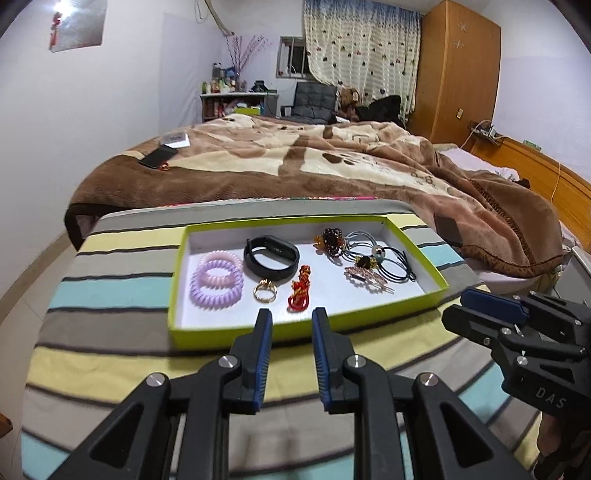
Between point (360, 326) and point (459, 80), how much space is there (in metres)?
2.147

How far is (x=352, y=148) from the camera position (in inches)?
42.48

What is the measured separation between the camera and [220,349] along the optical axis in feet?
0.584

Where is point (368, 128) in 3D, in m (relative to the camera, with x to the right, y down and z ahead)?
(0.440, -0.678, 1.307)

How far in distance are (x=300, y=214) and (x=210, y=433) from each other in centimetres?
34.7

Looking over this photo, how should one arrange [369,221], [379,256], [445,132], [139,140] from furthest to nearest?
[445,132], [139,140], [369,221], [379,256]

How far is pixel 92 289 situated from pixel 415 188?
877 mm

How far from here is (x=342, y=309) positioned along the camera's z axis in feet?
0.754

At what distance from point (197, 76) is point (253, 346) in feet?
8.748

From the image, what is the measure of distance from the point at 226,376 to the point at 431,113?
2.241 metres

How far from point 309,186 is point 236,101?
214.8cm

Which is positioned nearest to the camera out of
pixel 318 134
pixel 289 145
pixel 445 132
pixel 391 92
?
pixel 289 145

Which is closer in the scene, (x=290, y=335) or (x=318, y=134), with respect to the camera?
(x=290, y=335)

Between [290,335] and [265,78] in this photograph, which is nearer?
[290,335]

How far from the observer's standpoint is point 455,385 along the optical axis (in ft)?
0.520

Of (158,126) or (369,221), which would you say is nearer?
(369,221)

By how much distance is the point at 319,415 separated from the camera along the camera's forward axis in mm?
142

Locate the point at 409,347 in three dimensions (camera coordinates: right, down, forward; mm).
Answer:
(110, 101, 196)

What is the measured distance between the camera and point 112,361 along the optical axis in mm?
145

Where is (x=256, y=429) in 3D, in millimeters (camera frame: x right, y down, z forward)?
(-27, 132, 128)

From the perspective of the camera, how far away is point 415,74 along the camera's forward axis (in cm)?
183.8

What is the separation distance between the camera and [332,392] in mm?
66

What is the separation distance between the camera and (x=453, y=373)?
0.170 metres
